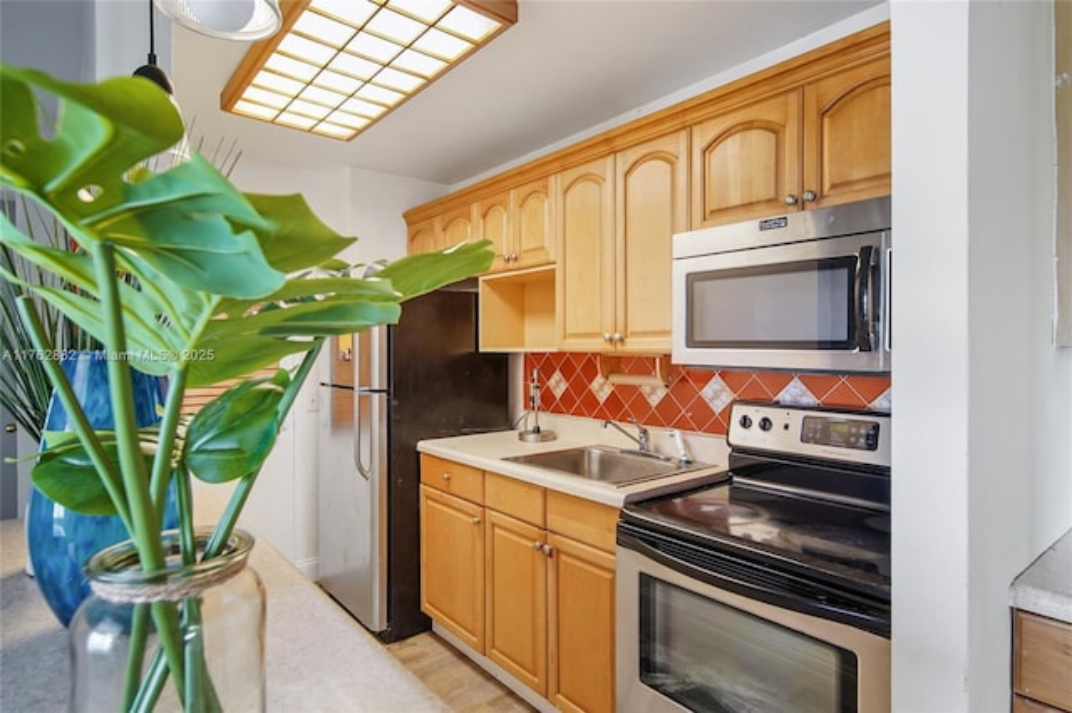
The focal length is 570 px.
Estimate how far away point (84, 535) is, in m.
0.64
